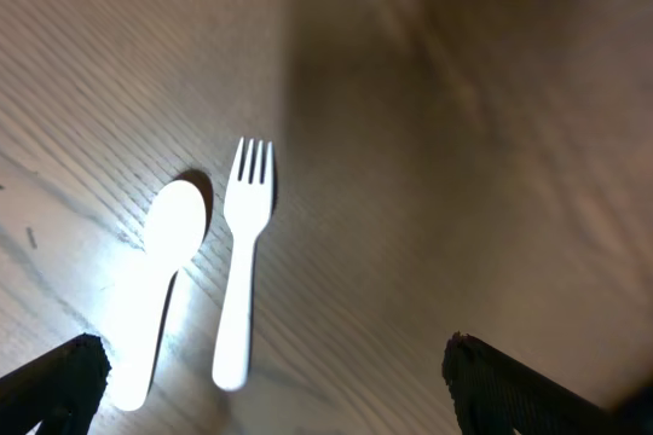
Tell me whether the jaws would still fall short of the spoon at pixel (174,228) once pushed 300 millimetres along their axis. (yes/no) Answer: No
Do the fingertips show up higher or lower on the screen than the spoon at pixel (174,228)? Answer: The fingertips are lower in the frame.
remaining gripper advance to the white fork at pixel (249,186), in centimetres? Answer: Close to 13.2 centimetres.
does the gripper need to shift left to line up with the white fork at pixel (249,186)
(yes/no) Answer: Yes
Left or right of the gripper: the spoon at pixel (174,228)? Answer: The answer is left.
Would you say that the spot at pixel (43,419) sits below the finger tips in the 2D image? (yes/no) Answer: Yes.
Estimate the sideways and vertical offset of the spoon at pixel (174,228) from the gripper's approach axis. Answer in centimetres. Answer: Move the gripper 5.6 centimetres to the left and 3.2 centimetres down.
